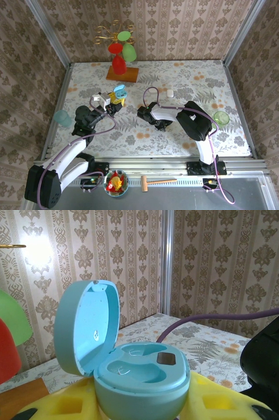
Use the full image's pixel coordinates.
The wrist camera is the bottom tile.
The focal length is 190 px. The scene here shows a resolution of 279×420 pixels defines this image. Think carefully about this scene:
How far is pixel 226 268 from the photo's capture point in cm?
74.8

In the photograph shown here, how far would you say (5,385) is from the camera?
0.482m

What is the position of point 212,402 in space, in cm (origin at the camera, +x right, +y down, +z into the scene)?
(2.7, 3.2, 6.9)

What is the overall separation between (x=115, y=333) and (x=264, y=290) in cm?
73.6

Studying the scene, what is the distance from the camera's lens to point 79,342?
0.083m

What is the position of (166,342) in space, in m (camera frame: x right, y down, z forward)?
(0.099, 0.099, 0.686)

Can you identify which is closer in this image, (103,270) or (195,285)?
(103,270)

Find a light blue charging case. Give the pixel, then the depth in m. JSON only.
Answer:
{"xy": [143, 388], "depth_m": 0.062}

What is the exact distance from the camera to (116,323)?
115 millimetres

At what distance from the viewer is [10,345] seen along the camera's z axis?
25.9 centimetres

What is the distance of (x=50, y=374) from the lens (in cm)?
51.9

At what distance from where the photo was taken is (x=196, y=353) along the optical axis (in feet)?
2.008

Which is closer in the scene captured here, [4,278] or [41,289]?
[4,278]

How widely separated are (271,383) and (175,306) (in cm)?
80.7

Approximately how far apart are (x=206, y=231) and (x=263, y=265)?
0.837 feet

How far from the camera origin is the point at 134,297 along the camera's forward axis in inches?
32.80

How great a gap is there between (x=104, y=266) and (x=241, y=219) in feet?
1.694

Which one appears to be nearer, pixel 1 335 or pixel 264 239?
pixel 1 335
